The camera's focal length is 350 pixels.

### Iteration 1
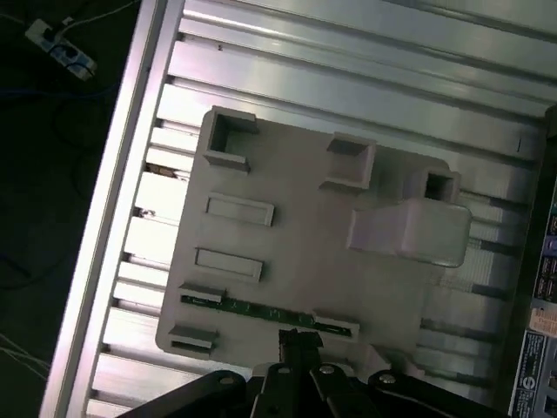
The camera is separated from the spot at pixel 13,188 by 43.7 in.
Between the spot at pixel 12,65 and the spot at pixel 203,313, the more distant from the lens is the spot at pixel 12,65.

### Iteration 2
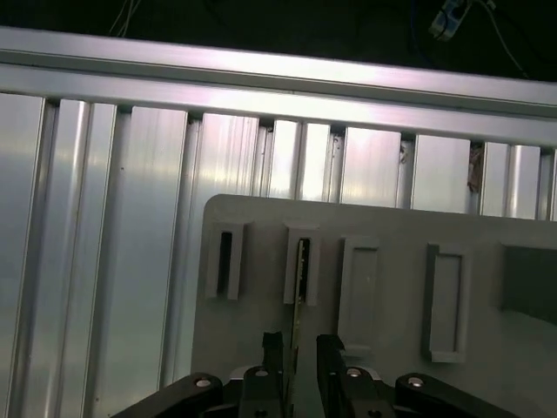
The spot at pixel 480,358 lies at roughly 7.1 in from the camera.
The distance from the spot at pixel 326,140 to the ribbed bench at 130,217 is 4.6 in.
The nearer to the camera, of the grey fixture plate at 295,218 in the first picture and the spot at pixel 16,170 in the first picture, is the grey fixture plate at 295,218 in the first picture.

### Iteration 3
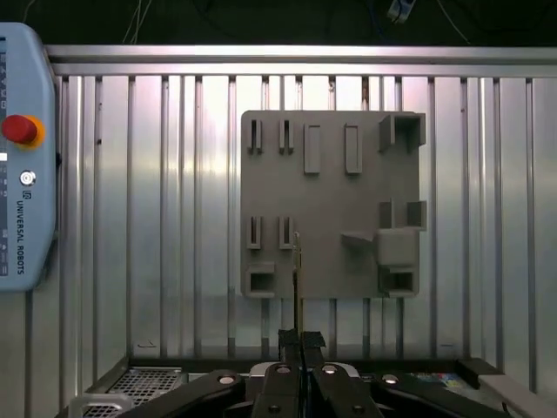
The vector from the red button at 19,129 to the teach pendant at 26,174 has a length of 1.9 in.
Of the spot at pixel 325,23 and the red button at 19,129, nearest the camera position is the red button at 19,129.
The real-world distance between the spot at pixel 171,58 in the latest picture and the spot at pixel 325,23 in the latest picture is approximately 40.6 in.

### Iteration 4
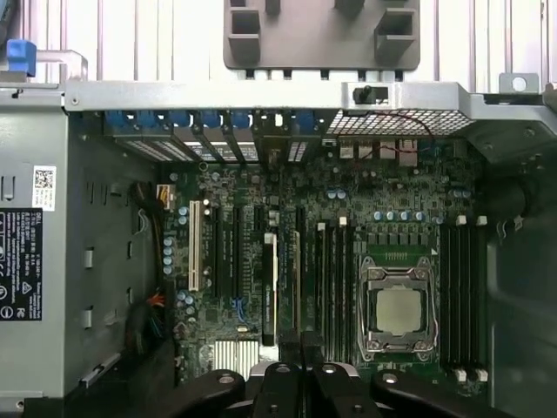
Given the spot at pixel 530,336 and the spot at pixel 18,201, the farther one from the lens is the spot at pixel 530,336.
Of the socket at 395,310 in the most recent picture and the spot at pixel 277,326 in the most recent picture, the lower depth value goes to the spot at pixel 277,326 in the most recent picture.
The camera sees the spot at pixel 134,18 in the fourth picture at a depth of 14.4 in.
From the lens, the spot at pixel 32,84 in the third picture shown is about 14.7 in away.
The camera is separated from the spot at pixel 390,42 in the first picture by 12.1 in.
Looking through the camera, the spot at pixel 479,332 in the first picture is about 11.8 in away.
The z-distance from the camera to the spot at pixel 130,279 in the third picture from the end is 7.4 in.
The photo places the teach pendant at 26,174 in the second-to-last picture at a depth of 14.5 in.
